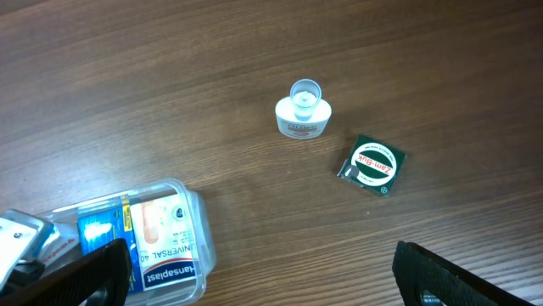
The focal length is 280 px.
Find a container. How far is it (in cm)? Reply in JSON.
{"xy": [181, 293], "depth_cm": 36.2}
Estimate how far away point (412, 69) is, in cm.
40.5
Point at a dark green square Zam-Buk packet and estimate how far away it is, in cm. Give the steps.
Location: (372, 165)
Edge pixels: (349, 155), (396, 175)
Span in pixels = √((396 − 349)² + (175 − 155)²) = 51 px
True span ≈ 6.3 cm
Depth = focal length × true span / span in pixels = 280 × 6.3 / 51 = 34.6 cm
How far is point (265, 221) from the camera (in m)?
0.382
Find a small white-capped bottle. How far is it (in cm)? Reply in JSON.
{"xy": [302, 110], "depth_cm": 28.5}
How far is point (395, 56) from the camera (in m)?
0.411
